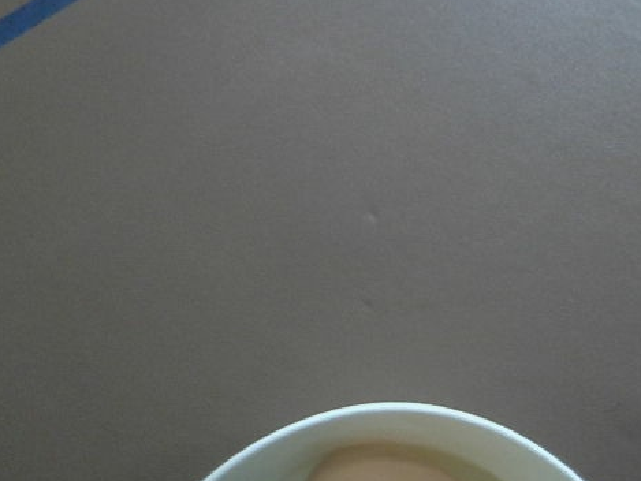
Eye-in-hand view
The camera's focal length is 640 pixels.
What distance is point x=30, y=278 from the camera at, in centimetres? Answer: 20.1
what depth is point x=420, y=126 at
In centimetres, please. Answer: 21.9
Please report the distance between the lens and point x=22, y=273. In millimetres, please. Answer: 201
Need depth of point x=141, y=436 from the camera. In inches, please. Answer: 7.3
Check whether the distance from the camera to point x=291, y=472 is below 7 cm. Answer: no
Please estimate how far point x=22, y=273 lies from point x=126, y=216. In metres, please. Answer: 0.035
